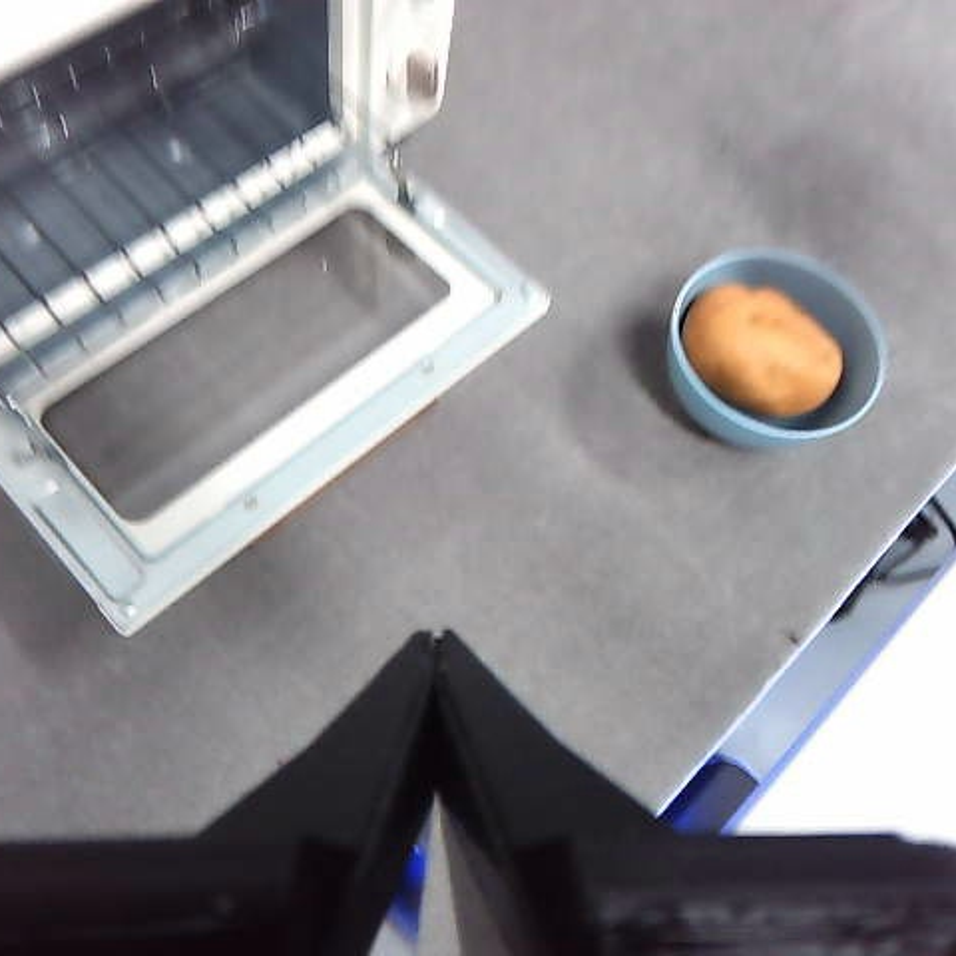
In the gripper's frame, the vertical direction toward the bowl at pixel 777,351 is down.
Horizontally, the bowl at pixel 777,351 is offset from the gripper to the right.
